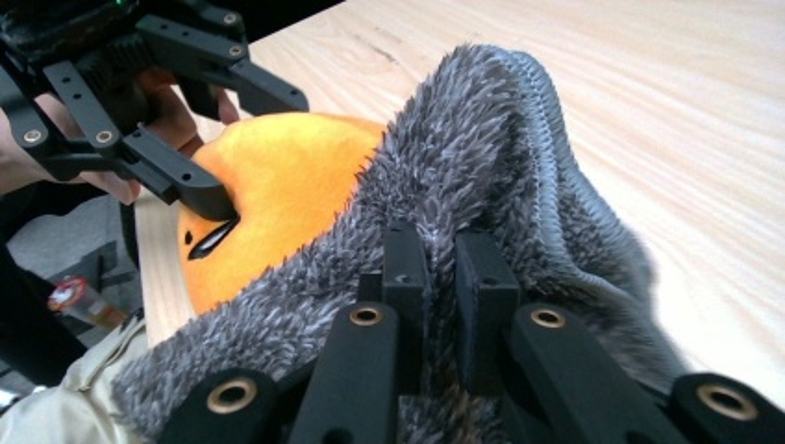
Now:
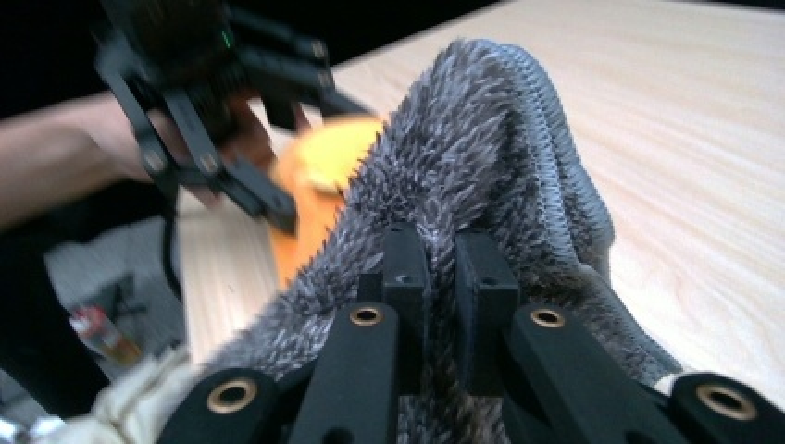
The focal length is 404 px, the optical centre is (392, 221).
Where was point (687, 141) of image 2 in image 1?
[638, 95]
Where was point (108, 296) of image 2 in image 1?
[91, 266]
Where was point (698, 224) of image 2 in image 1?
[637, 180]
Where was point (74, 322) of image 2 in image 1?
[58, 294]
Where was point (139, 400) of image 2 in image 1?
[105, 366]
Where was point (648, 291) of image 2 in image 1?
hidden
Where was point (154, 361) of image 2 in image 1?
[120, 331]
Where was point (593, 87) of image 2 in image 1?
[553, 40]
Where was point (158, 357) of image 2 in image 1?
[124, 328]
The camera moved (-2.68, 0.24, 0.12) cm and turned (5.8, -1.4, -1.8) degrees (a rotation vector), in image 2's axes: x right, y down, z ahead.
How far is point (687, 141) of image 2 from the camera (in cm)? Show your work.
In image 1: (638, 95)
Lens distortion: small
Corrected for the turn = (638, 95) rotated by (-5.8, 1.4, 1.8) degrees = (649, 145)
Shift in x = 649 - 687 = -38 px
Pixels from centre = 649 - 392 = 257 px
Depth = (focal length * move right - pixels from centre * move ahead) / shift = (404 * (-2.68) - 257 * 0.12) / (-38) = (-1082.72 - 30.84) / (-38) = -1113.56 / (-38) = 29.3 cm
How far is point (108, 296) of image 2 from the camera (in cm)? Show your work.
In image 1: (91, 266)
Lens distortion: small
Corrected for the turn = (91, 266) rotated by (-5.8, 1.4, 1.8) degrees = (100, 297)
Shift in x = 100 - 108 = -8 px, too small to triangulate
Depth ~ 131.9 cm
